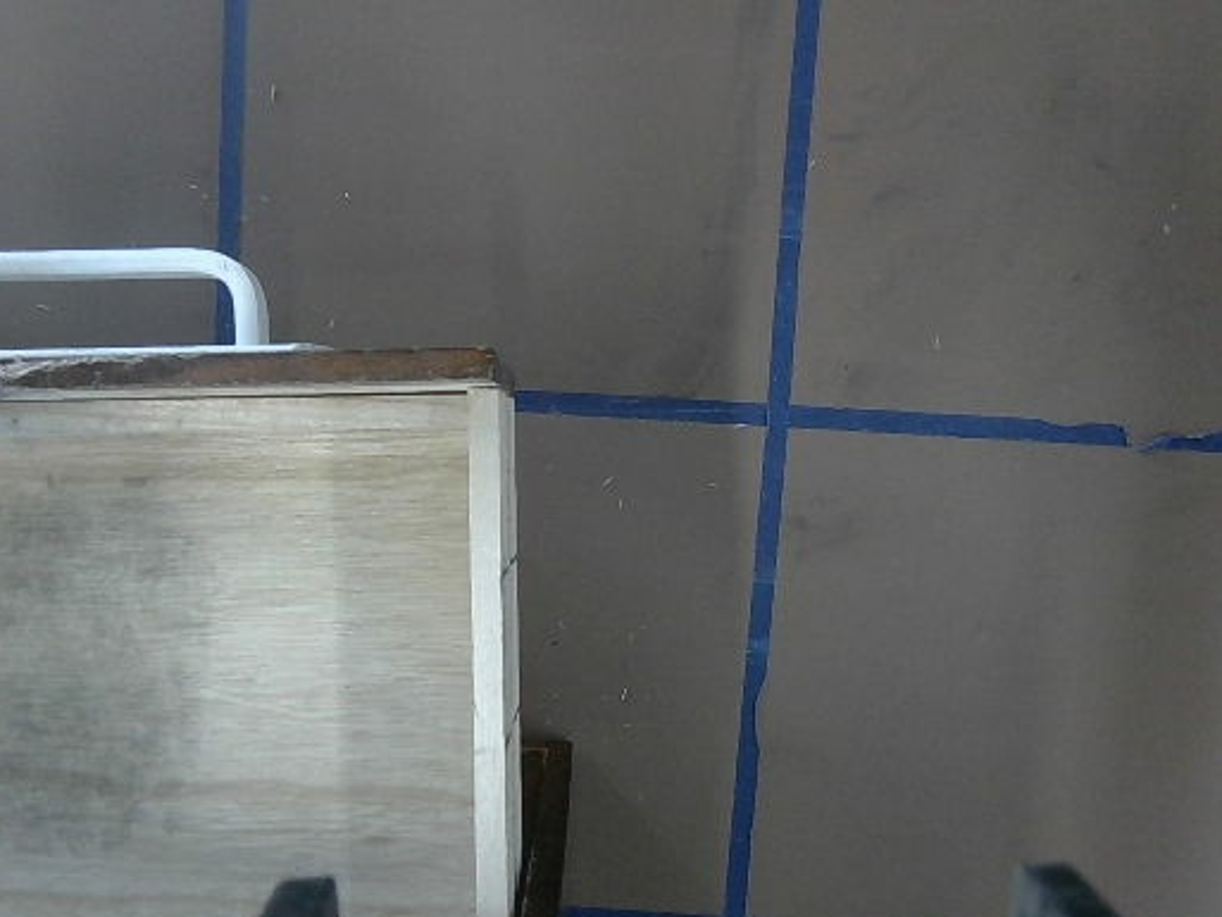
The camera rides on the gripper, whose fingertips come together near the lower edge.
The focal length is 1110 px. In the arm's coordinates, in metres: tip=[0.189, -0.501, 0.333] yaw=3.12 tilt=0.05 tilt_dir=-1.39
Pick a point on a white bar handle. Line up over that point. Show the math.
White bar handle: at (17, 263)
Going straight down, the gripper lands at: (627, 585)
Offset right in the picture: about -0.184 m
Offset up in the picture: about 0.124 m
Picture right, in the arm's axes = (cos(yaw), sin(yaw)) = (cos(3.12), sin(3.12)) = (-1.000, 0.022)
Picture up, in the arm's axes = (-sin(yaw), cos(yaw)) = (-0.022, -1.000)
Move = offset right * picture right + offset up * picture up = -0.184 * (-1.000, 0.022) + 0.124 * (-0.022, -1.000) = (0.181, -0.128) m
New position = tip + move = (0.189, -0.501) + (0.181, -0.128) = (0.370, -0.629) m
Length of the move = sqrt(0.181^2 + (-0.128)^2) = 0.222 m
Lined up to begin with (within 0.02 m)? 0.222 >= 0.02, so no
